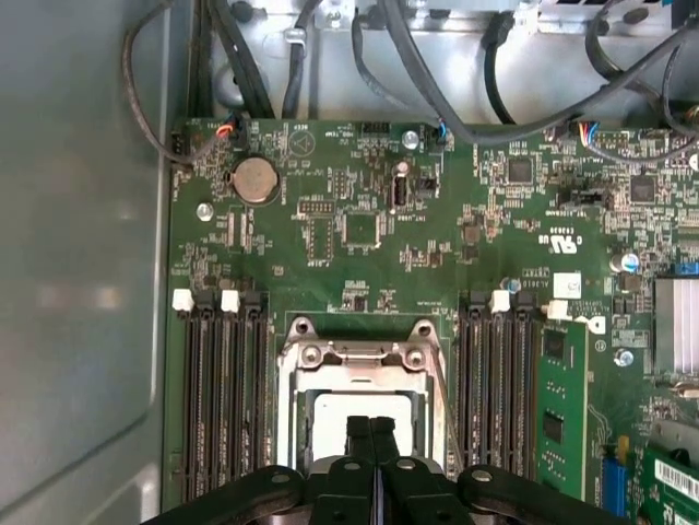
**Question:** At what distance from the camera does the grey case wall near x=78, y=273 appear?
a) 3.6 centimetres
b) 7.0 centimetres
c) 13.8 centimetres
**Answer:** c

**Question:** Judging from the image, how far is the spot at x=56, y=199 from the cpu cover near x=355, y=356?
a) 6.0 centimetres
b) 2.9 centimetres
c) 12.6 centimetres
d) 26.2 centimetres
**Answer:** c

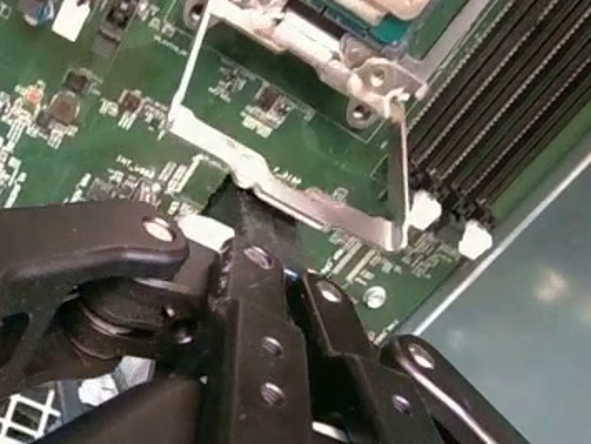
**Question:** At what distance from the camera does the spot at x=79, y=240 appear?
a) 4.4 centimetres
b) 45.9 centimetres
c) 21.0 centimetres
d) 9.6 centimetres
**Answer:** d

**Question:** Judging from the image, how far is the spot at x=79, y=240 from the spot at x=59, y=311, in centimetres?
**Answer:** 1.8 centimetres

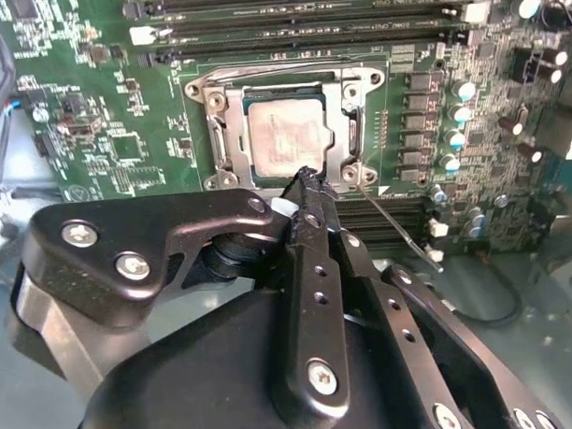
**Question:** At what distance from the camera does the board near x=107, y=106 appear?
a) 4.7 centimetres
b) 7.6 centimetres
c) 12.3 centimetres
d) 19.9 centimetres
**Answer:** d

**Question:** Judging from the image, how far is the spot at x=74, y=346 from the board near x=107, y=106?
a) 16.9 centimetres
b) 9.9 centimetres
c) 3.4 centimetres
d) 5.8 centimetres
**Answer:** a

